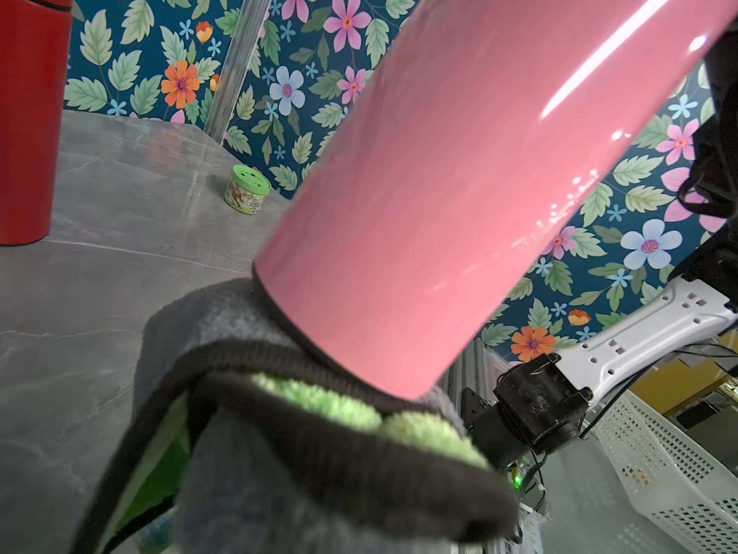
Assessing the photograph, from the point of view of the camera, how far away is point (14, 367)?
0.21 meters

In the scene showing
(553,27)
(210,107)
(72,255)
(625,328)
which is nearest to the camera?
(553,27)

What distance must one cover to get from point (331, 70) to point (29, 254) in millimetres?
584

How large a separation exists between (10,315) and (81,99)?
42.8cm

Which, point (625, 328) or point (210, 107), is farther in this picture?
point (210, 107)

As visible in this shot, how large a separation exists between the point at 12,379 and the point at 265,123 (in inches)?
25.48

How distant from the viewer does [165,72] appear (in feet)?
1.90

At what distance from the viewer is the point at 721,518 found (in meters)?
0.52

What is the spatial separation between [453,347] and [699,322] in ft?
1.45

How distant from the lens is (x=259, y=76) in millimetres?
690

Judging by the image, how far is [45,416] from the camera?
204 mm

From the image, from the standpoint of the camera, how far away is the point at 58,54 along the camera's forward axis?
218mm

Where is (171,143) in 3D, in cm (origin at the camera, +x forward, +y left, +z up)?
(57.4, 36.8, 23.3)

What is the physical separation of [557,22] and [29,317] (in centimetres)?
36.1

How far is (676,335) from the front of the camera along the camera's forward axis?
343 mm

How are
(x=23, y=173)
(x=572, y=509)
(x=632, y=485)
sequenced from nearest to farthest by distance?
(x=23, y=173) < (x=572, y=509) < (x=632, y=485)

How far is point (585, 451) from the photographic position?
2.050 feet

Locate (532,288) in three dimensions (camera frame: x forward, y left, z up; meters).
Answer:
(0.661, -0.348, -0.024)

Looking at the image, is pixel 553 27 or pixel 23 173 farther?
pixel 23 173

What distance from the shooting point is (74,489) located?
7.41 inches

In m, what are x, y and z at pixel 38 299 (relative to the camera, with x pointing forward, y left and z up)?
(0.254, 0.276, -0.018)

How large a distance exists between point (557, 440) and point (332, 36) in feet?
2.45

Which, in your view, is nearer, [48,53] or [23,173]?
[48,53]
